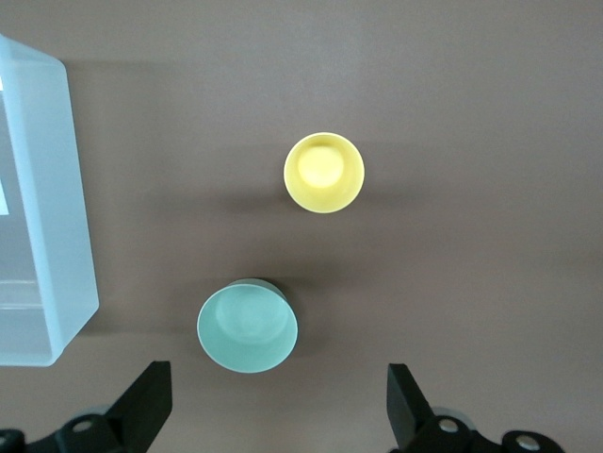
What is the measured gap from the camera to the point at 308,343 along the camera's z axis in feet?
1.620

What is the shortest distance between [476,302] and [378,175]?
21.6 cm

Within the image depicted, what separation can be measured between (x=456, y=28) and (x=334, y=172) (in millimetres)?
199

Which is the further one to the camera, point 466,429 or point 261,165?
point 261,165

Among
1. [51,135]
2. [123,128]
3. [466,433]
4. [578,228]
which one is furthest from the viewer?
[578,228]

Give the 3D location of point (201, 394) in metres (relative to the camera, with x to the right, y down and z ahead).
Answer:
(-0.147, 0.234, 0.517)

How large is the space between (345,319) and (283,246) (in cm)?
13.0

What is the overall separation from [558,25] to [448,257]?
277 mm

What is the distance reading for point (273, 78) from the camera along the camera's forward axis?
0.400 meters

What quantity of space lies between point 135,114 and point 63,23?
0.112m

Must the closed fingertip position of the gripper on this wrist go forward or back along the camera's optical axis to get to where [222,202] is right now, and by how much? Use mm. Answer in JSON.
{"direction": "forward", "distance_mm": 274}

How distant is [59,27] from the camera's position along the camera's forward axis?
384 millimetres

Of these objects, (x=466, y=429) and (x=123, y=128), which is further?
(x=123, y=128)

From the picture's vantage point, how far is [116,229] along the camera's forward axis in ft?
1.467

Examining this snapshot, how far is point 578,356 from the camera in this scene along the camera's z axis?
0.502 m

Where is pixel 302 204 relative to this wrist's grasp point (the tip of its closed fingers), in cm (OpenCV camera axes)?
(0.9, -8.8, 20.0)

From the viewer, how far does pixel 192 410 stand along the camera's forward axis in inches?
20.62

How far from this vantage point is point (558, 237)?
0.453m

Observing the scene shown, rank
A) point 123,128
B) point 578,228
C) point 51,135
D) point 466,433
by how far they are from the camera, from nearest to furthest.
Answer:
point 466,433 → point 51,135 → point 123,128 → point 578,228

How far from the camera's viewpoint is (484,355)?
19.69 inches

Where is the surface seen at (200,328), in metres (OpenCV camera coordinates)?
(-0.127, 0.120, 0.444)

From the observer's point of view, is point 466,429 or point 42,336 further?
point 42,336

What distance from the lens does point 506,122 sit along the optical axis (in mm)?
414

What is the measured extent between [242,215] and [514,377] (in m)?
0.439

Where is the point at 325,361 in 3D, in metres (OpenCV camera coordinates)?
(0.029, 0.181, 0.502)

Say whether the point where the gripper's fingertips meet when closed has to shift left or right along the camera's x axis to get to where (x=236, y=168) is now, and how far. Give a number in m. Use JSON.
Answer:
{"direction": "left", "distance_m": 0.070}

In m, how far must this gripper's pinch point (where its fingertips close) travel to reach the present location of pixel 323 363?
0.362
